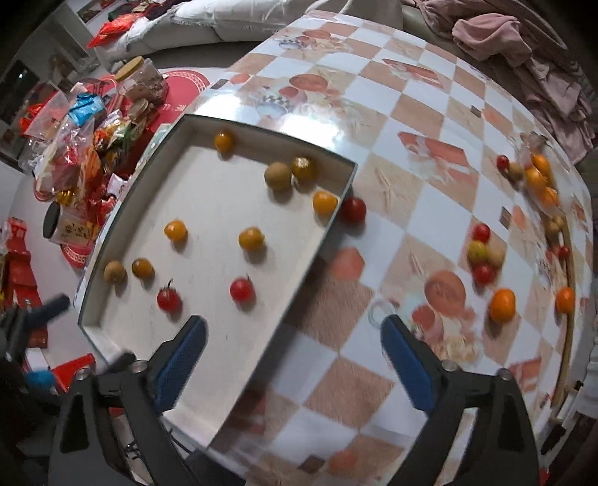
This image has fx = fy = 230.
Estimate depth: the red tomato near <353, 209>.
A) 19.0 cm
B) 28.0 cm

A) 19.0 cm

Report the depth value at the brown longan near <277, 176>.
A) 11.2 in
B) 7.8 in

B) 7.8 in

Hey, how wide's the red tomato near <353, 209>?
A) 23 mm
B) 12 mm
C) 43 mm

A) 23 mm

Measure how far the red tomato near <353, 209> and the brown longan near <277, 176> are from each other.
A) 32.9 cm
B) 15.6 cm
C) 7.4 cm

C) 7.4 cm

